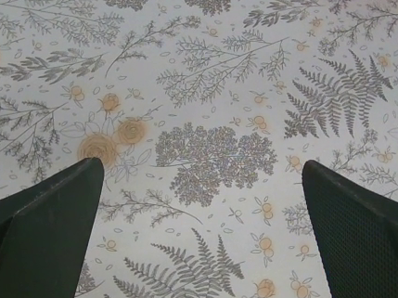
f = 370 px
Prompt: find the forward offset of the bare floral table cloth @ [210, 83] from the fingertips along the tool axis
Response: 21.6 centimeters

